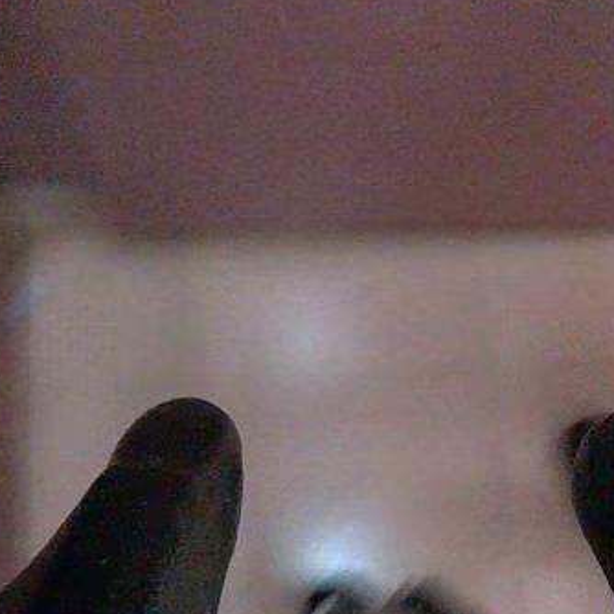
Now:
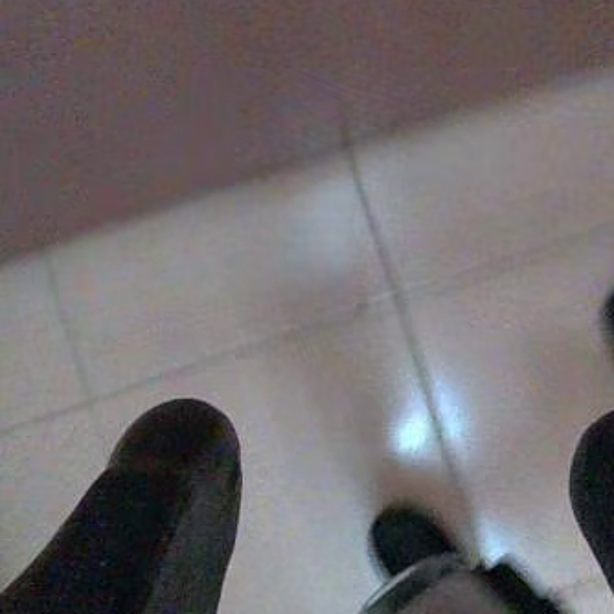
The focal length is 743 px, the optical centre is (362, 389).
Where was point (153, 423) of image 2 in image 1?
on the gripper
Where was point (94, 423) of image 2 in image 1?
hidden
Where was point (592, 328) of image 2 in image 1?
out of view
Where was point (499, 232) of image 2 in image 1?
[593, 326]
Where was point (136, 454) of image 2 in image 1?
on the gripper
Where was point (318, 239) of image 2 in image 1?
[436, 295]
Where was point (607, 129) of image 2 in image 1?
out of view
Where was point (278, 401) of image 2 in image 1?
[371, 429]
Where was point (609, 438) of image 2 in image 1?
on the gripper
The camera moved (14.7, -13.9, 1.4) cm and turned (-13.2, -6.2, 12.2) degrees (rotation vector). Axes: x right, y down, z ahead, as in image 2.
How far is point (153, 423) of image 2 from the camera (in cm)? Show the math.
Same point in image 1: it moves with the camera, so can't triangulate
Estimated depth ≈ 9.5 cm
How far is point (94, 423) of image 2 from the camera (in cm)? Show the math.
Same point in image 1: hidden, so can't triangulate
Estimated depth ≈ 66.4 cm
